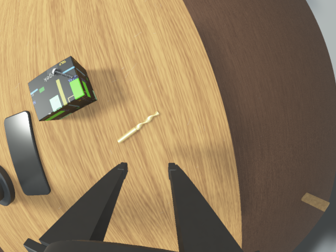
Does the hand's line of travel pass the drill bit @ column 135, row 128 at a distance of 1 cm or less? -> no
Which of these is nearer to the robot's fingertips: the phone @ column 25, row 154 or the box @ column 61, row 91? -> Pretty sure it's the box.
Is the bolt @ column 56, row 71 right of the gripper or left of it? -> Should be left.
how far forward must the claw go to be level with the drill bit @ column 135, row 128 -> 8.1 cm.
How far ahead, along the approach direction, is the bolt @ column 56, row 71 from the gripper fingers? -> 1.4 cm in the pointing direction.
